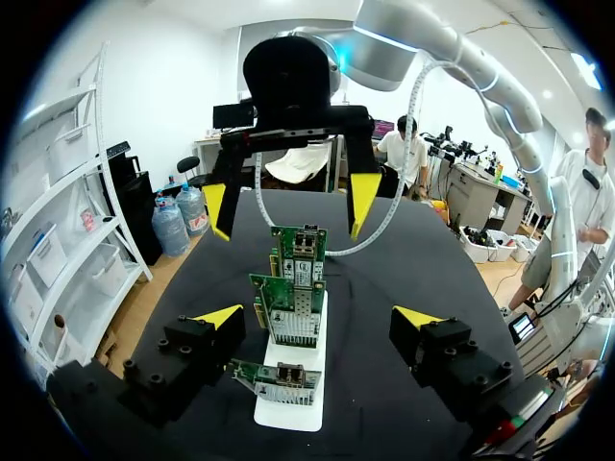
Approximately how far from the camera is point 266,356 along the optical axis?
0.736 ft

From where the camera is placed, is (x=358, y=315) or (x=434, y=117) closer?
(x=358, y=315)

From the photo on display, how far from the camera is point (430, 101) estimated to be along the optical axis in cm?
213.9

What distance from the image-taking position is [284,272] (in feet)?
0.82

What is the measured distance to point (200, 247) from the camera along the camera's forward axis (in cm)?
40.8

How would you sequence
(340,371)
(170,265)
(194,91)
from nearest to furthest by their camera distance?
(340,371) < (170,265) < (194,91)

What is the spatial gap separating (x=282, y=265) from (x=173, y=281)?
9.99 inches

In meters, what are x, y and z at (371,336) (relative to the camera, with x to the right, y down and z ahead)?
(0.081, 0.152, 0.267)

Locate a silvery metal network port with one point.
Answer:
[291, 375]

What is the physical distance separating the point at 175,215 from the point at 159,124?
1153 mm

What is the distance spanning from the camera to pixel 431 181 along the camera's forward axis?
215.5 cm

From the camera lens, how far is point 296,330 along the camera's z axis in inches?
7.87

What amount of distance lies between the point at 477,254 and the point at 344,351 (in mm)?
1882

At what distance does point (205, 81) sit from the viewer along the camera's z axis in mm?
1902

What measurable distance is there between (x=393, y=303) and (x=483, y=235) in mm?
1876

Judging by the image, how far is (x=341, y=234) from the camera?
48.1 cm

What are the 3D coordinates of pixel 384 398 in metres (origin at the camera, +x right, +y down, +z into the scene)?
(0.087, 0.209, 0.185)

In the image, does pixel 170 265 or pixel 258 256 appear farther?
pixel 170 265
